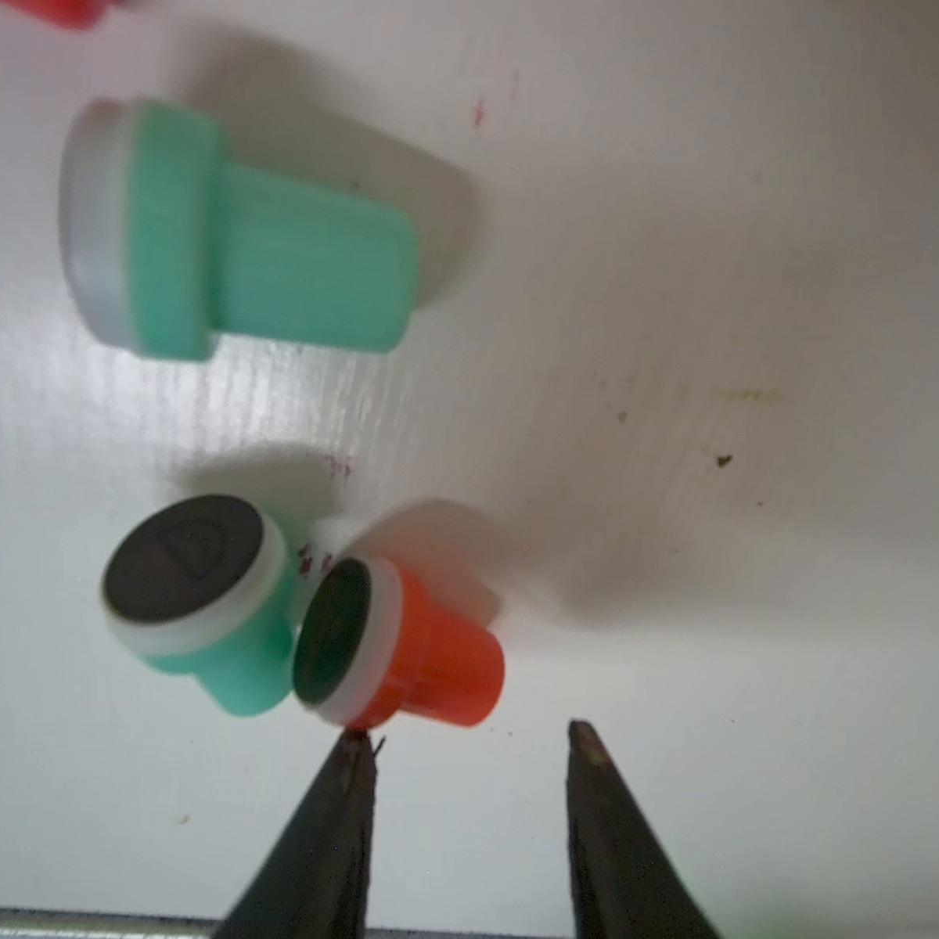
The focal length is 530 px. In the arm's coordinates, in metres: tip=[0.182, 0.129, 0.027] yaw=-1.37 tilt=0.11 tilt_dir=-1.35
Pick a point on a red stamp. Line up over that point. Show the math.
Red stamp: pixel (422, 651)
Where the gripper would land: (467, 719)
Gap right in the picture ≈ -0.007 m
Gap up in the picture ≈ 0.020 m
Picture right, in the arm's axes = (cos(yaw), sin(yaw)) = (cos(-1.37), sin(-1.37)) = (0.199, -0.980)
Picture up, in the arm's axes = (-sin(yaw), cos(yaw)) = (0.980, 0.199)
Move = gap right × picture right + gap up × picture up = -0.007 × (0.199, -0.980) + 0.020 × (0.980, 0.199) = (0.018, 0.011) m
Goal = tip + move = (0.182, 0.129) + (0.018, 0.011) = (0.200, 0.140) m
Length of the move = √(0.018² + 0.011²) = 0.021 m
Lined up already (within 0.02 m)? 0.021 ≥ 0.02, so no
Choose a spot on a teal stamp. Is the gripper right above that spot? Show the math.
Teal stamp: pixel (201, 601)
Where the gripper would land: (467, 719)
Gap right in the picture ≈ -0.039 m
Gap up in the picture ≈ 0.037 m
Picture right, in the arm's axes = (cos(yaw), sin(yaw)) = (cos(-1.37), sin(-1.37)) = (0.199, -0.980)
Picture up, in the arm's axes = (-sin(yaw), cos(yaw)) = (0.980, 0.199)
Move = gap right × picture right + gap up × picture up = -0.039 × (0.199, -0.980) + 0.037 × (0.980, 0.199) = (0.028, 0.046) m
Goal = tip + move = (0.182, 0.129) + (0.028, 0.046) = (0.210, 0.175) m
Length of the move = √(0.028² + 0.046²) = 0.054 m
Lined up (within 0.02 m)? 0.054 ≥ 0.02, so no
